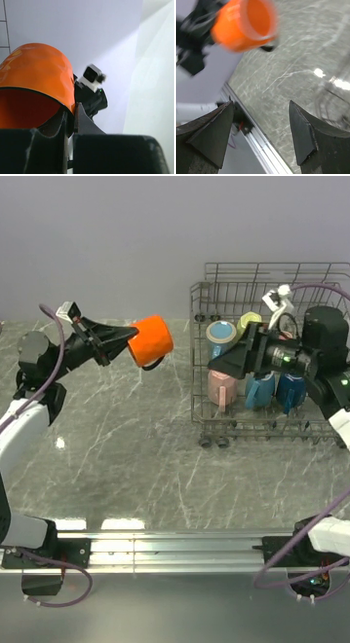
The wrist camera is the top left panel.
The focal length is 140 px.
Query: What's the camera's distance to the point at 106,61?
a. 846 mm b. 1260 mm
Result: a.
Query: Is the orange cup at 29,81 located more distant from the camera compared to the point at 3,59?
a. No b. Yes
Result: a.
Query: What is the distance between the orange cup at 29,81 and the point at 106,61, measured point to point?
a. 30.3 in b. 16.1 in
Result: a.
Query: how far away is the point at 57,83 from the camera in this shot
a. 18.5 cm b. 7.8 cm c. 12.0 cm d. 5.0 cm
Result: c.
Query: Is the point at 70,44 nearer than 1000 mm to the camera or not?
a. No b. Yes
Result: b.
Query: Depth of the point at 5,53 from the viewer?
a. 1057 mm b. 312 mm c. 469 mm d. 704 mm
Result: d.
